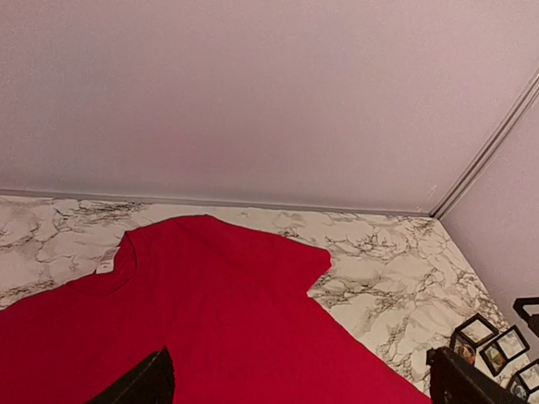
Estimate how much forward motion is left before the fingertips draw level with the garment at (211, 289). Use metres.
0.272 metres in the pointing direction.
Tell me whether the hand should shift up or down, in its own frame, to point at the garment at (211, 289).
Go down.
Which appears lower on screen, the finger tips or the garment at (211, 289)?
The finger tips are lower in the frame.
